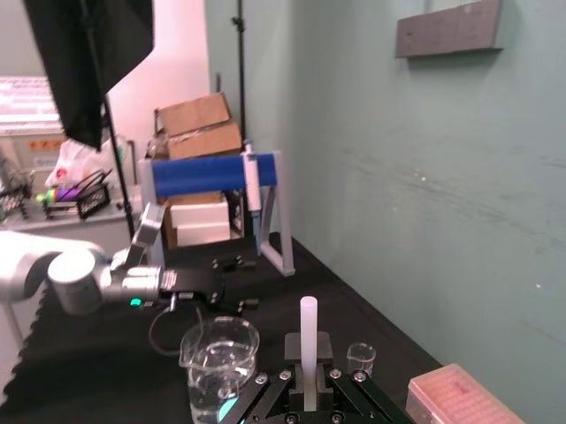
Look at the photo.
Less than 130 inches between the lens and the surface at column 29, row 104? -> Yep.
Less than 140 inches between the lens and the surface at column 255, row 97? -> Yep.
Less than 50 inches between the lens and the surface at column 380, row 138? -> Yep.
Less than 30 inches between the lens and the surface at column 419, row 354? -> Yep.
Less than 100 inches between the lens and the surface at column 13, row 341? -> Yep.
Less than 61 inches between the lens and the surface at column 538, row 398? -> Yep.
